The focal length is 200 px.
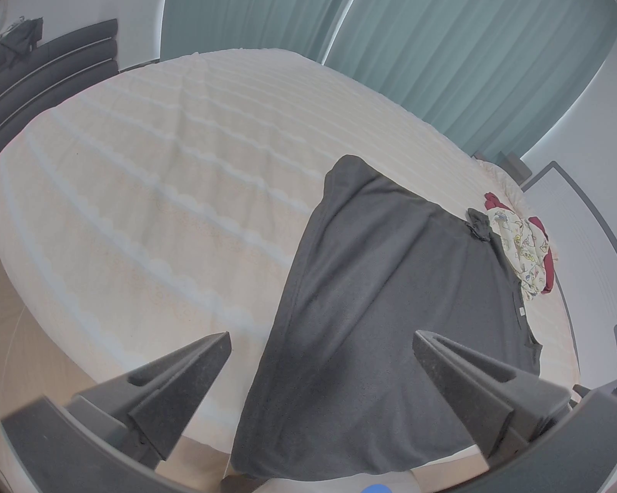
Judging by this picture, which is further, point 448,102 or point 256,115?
point 448,102

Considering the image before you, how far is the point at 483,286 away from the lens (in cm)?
30.6

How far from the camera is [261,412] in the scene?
126 millimetres

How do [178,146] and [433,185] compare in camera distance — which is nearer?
[178,146]

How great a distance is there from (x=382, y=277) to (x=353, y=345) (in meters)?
0.093

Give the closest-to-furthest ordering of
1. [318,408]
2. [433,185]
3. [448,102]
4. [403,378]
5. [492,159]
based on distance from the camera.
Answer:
[318,408]
[403,378]
[433,185]
[448,102]
[492,159]

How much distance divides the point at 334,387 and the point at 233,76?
69.7 cm

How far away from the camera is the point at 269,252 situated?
0.206m

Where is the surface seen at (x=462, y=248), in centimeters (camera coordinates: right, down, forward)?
(30.8, 0.7, 33.6)

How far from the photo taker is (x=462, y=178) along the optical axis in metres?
0.630

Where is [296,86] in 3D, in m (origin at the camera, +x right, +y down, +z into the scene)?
(-0.043, -0.503, 0.519)

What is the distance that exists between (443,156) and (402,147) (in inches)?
12.51

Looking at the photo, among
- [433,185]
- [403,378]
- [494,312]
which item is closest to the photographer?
[403,378]

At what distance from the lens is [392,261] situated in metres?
0.254

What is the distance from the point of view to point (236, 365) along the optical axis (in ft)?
0.465

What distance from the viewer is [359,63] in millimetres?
1026

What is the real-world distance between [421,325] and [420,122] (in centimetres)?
114.3

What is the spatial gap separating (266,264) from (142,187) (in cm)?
17.3

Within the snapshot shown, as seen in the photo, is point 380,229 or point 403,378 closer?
point 403,378

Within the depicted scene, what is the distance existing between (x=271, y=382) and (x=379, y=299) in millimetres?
141

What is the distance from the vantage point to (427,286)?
9.95 inches

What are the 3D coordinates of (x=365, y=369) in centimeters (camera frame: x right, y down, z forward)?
(5.2, 11.7, 16.6)

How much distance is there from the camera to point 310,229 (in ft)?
0.767
